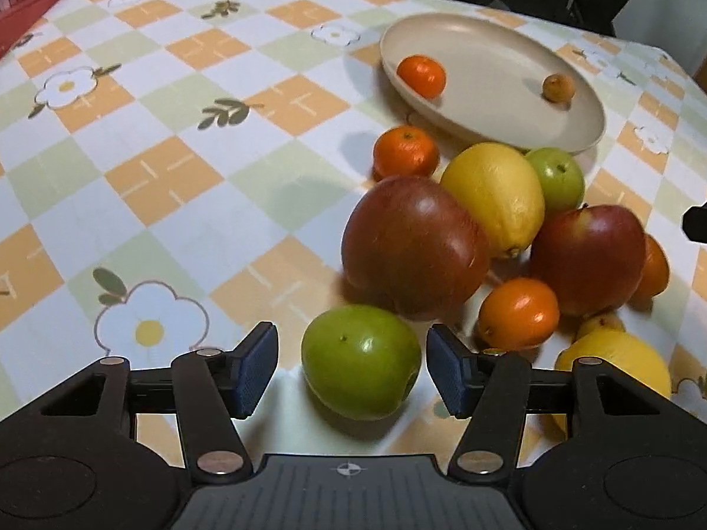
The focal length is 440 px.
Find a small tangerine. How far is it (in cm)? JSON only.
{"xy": [421, 75], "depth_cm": 30.1}
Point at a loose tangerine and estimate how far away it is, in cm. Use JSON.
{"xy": [406, 152], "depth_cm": 24.6}
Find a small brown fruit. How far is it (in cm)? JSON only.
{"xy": [558, 88], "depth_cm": 34.0}
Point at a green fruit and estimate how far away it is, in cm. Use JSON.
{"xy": [362, 361], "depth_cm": 15.4}
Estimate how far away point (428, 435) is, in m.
0.18
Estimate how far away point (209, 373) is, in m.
0.09
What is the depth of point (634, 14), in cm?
116.2
